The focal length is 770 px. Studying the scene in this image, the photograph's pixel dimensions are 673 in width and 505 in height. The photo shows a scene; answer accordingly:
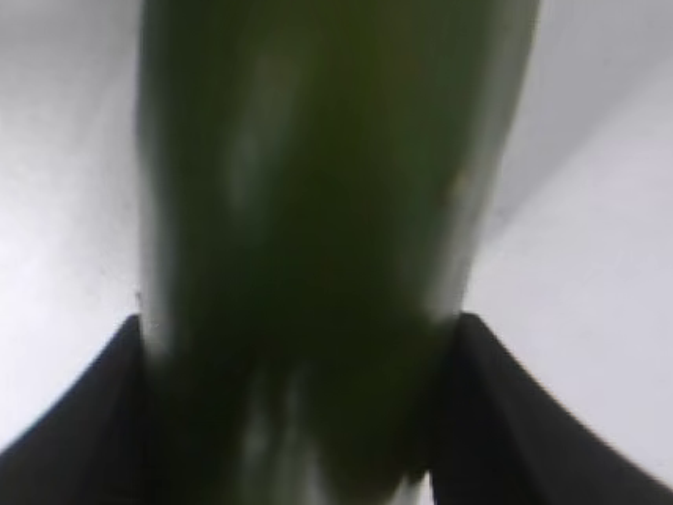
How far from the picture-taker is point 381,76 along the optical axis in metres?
0.08

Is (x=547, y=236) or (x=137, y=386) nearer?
(x=137, y=386)

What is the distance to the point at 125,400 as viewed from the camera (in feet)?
0.30

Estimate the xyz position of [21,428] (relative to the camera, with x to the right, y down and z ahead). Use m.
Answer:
(-0.060, 0.033, 0.148)

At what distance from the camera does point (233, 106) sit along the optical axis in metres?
0.08

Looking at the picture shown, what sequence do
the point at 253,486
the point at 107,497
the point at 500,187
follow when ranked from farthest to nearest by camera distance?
1. the point at 500,187
2. the point at 253,486
3. the point at 107,497

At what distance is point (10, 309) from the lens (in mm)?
131

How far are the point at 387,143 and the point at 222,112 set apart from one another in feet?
0.06

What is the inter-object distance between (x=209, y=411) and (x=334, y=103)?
0.04 metres

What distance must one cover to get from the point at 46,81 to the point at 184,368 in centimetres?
4.6

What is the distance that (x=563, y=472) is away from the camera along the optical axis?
0.08 meters

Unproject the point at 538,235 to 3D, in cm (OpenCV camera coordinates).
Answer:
(3.6, -0.3, 13.8)

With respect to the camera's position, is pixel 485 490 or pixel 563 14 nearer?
pixel 485 490

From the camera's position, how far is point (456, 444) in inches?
3.93

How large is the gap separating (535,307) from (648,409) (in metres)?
0.04

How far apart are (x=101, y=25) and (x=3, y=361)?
0.07 metres

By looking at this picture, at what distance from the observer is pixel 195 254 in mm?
91

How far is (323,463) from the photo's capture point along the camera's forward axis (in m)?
0.10

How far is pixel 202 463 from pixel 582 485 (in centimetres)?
4.9

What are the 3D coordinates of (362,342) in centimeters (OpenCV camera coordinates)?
(0.3, 1.1, 9.5)

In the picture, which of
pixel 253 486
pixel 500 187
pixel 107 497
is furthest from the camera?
pixel 500 187

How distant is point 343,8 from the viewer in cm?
8.0
